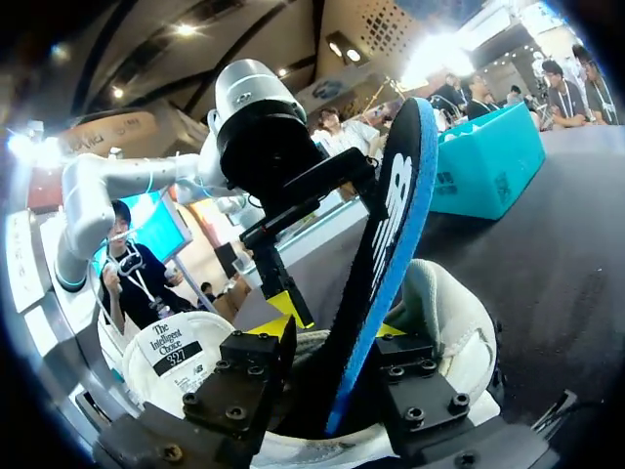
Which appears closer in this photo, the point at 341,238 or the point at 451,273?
the point at 451,273

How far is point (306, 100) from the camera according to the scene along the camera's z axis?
5561 millimetres

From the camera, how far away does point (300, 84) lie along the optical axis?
17.345ft

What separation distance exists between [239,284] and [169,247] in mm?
730

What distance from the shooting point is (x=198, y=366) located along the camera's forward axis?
0.096 metres

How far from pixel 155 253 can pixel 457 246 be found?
1.577m

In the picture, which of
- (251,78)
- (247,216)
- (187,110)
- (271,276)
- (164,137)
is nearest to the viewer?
(271,276)

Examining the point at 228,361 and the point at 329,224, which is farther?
the point at 329,224

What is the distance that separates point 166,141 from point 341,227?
209.26 inches

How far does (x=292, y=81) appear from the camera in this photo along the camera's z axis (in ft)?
16.931

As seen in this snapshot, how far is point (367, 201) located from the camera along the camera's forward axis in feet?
0.533

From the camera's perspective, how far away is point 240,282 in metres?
1.679

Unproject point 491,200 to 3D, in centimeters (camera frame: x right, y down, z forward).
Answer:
(25.4, -6.1, 23.6)

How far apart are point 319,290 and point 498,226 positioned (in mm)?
368

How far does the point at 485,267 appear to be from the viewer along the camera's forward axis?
0.194 metres

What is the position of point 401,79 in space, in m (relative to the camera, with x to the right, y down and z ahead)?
(2.195, -4.684, 4.336)

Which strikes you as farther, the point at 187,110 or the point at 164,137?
the point at 187,110

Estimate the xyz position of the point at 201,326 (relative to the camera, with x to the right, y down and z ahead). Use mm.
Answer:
(-81, 56, 106)

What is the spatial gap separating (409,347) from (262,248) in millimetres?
143

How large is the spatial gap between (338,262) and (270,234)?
0.365 m

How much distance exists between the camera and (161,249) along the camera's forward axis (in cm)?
106.6

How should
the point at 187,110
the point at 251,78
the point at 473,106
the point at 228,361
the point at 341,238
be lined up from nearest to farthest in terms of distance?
the point at 228,361
the point at 251,78
the point at 341,238
the point at 473,106
the point at 187,110

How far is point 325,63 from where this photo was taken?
475.2 centimetres
